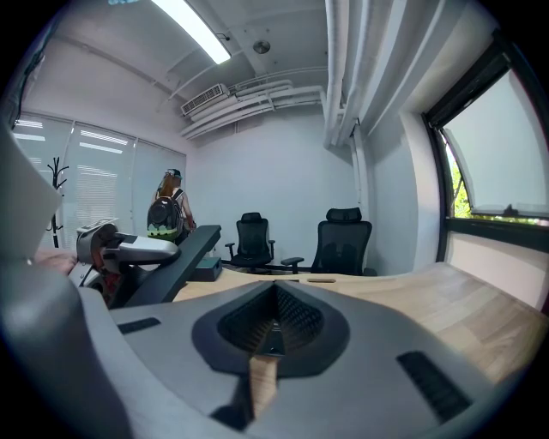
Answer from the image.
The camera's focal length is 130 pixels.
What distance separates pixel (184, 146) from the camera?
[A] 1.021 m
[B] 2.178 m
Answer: B
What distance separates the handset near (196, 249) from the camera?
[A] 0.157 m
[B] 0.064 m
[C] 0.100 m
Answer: A
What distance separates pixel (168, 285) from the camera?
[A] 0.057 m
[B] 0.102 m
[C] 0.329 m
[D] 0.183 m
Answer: B
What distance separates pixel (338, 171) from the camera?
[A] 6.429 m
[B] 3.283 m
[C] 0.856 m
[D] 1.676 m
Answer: D
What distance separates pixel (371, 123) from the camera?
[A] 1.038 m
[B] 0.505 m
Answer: A
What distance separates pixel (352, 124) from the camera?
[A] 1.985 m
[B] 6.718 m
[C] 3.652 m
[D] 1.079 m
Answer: D
